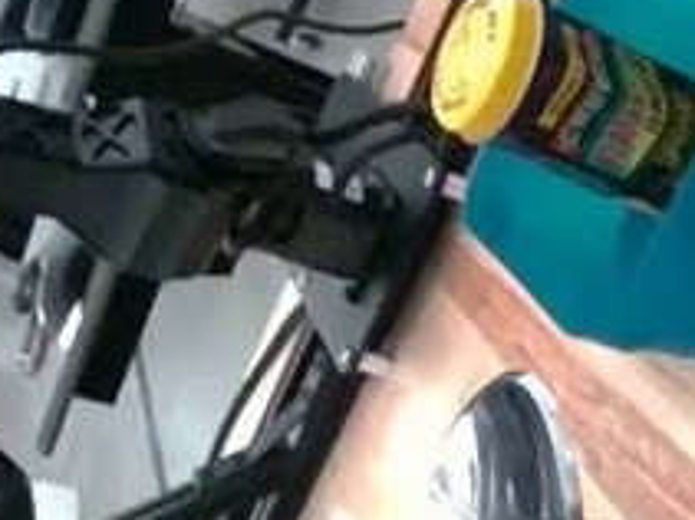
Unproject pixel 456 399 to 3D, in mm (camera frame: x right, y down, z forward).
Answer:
(53, 67, 508)

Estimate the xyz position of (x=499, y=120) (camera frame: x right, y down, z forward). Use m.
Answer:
(0.048, -0.043, 0.336)

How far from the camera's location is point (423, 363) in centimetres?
55.1

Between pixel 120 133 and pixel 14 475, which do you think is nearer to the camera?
pixel 14 475

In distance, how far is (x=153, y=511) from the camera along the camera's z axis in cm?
61.5

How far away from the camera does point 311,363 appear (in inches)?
24.87

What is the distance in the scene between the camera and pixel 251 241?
1.850ft

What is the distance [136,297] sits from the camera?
1.05m

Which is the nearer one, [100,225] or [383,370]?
[100,225]

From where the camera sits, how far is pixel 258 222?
0.55 metres

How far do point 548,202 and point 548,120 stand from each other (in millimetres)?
79

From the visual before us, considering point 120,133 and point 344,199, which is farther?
point 344,199

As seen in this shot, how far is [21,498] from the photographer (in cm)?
35.7

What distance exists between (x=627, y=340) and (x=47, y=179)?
11.32 inches

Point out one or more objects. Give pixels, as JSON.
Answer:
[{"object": "metal spoon", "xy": [502, 465]}]

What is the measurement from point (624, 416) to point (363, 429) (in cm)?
22.2

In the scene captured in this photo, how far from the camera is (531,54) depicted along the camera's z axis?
1.079 ft

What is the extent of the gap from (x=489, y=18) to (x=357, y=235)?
0.818ft
